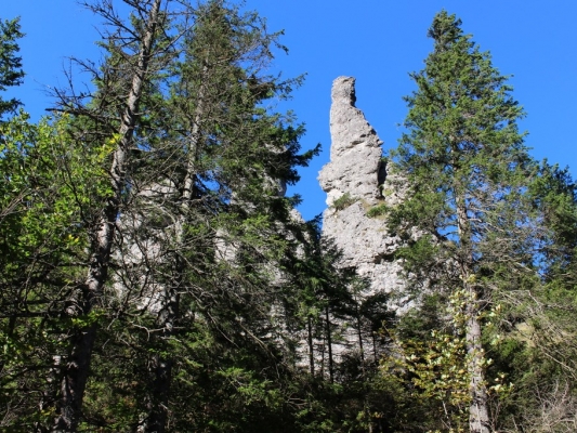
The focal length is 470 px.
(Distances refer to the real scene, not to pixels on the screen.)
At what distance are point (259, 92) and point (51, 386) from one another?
7889 mm

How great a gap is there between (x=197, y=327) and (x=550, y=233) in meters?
8.32

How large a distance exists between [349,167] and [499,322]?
46.5m

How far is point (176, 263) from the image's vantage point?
810 centimetres

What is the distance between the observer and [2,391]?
479 cm

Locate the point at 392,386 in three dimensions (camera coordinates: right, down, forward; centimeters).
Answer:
(328, 538, 1483)

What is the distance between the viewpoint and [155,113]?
790cm

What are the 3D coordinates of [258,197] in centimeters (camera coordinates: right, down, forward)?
(-67, -42, 1039)

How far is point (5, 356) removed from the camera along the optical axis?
14.4 feet

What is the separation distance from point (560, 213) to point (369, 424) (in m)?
8.68

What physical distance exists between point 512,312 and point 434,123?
555 centimetres

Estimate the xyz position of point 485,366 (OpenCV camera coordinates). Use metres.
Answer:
(3.47, 2.64, 8.30)

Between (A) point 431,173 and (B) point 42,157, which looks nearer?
(B) point 42,157

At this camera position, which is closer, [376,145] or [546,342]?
[546,342]

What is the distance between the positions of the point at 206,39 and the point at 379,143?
157 feet

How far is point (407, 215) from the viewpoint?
11.9 m

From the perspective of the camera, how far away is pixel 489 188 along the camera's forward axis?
37.8 feet

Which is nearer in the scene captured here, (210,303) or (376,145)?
(210,303)

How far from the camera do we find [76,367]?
541cm

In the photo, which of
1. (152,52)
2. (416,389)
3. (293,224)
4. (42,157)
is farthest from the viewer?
(416,389)

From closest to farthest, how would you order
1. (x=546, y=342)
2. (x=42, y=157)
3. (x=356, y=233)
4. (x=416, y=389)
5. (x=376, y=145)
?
1. (x=42, y=157)
2. (x=546, y=342)
3. (x=416, y=389)
4. (x=356, y=233)
5. (x=376, y=145)

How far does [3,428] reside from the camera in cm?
443

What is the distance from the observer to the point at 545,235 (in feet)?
36.1
